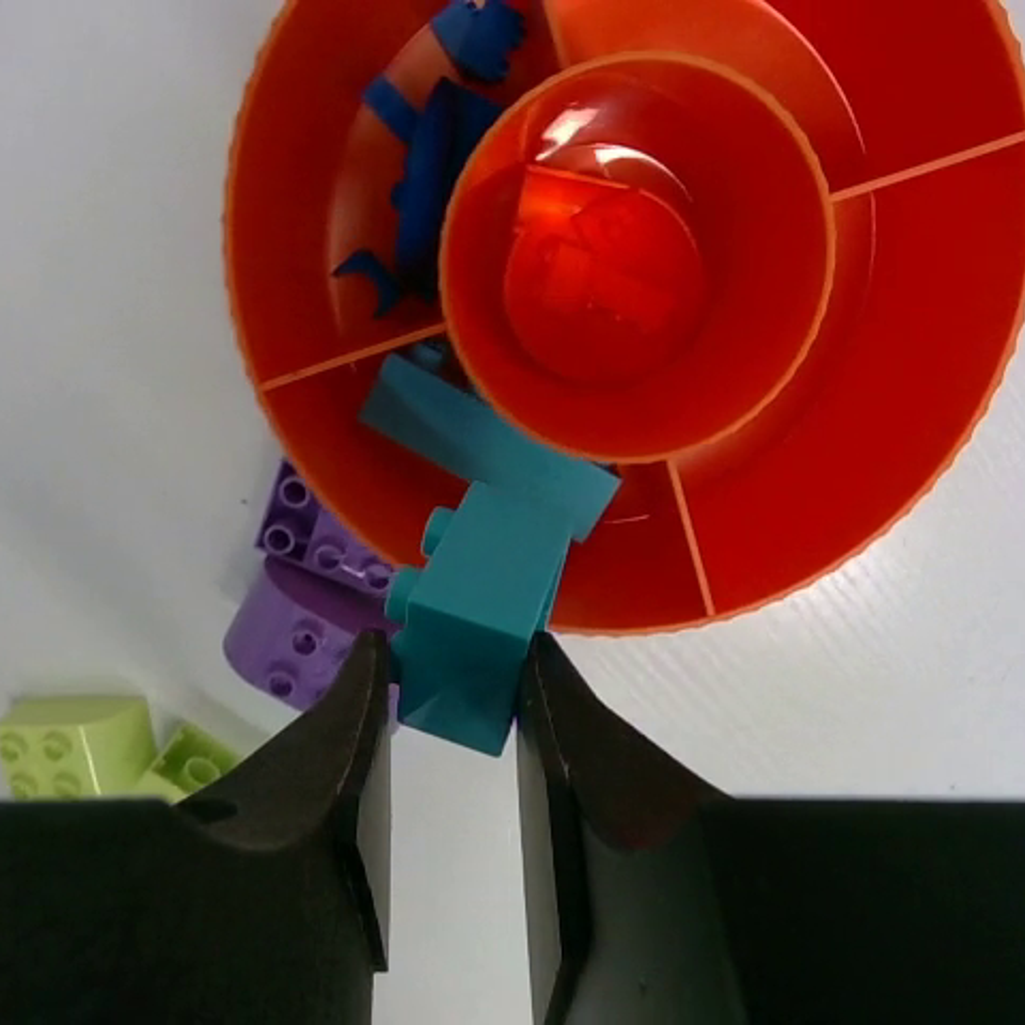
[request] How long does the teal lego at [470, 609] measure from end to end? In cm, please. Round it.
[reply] I'd say 4 centimeters.
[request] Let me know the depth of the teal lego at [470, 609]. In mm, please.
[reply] Looks like 125 millimeters.
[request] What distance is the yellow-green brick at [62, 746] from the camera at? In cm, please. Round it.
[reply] It's 28 centimeters away.
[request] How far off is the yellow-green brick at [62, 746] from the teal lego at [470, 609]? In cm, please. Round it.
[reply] Straight line: 22 centimeters.
